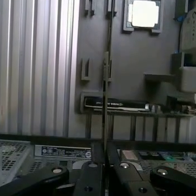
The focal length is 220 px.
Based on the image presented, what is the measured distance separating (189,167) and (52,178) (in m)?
0.278

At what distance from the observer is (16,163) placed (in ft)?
0.935

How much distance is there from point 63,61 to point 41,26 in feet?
0.223

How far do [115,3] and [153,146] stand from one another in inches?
9.56

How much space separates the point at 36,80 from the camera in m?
0.367

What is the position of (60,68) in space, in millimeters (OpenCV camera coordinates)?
(-65, -50, 369)

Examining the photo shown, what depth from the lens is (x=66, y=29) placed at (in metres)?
0.364

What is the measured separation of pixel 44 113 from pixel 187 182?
307 mm

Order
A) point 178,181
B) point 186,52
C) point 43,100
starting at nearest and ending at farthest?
point 178,181 → point 186,52 → point 43,100

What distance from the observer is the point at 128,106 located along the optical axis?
12.05 inches

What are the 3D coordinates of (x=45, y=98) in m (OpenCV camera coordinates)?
(-0.090, 0.001, 0.372)

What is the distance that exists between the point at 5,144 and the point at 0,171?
0.375ft

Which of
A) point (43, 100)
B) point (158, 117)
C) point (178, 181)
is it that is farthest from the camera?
point (158, 117)

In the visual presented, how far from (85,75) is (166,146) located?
0.596 feet

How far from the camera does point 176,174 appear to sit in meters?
0.103

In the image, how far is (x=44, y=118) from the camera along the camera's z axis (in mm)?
375

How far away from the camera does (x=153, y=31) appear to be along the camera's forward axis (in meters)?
0.361

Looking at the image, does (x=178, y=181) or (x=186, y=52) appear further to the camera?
(x=186, y=52)

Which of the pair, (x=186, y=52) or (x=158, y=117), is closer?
(x=186, y=52)

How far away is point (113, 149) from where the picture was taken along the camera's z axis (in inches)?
5.58

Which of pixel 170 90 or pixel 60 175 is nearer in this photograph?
pixel 60 175

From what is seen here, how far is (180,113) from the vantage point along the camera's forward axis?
31.5 cm

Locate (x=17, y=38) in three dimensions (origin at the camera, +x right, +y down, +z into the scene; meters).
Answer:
(-0.136, -0.101, 0.357)
